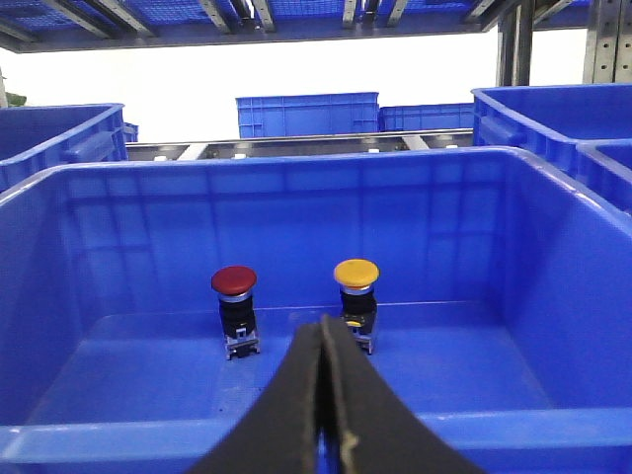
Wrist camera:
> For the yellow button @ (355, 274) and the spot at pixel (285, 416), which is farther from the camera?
I'd go with the yellow button @ (355, 274).
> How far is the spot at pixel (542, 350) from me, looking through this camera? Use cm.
Approximately 38.4cm.
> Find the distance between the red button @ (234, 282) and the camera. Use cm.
Roughly 41.1cm.
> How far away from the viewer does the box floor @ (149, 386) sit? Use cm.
41.2cm or so.
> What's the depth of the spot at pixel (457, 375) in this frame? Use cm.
I'd estimate 40.7cm.
